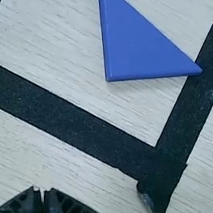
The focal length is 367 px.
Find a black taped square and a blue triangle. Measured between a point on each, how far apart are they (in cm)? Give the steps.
Black taped square: pixel (53, 115), depth ≈ 18.0 cm
Blue triangle: pixel (137, 41), depth ≈ 17.7 cm
Gap across the image ≈ 5.4 cm
Depth gap = 18.0 - 17.7 = 0.3 cm
Distance = sqrt(gap across the image^2 + depth gap^2) = sqrt(5.4^2 + 0.3^2) = 5.4 cm
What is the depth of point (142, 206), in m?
0.18
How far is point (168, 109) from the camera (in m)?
0.19
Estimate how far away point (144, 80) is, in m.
0.18
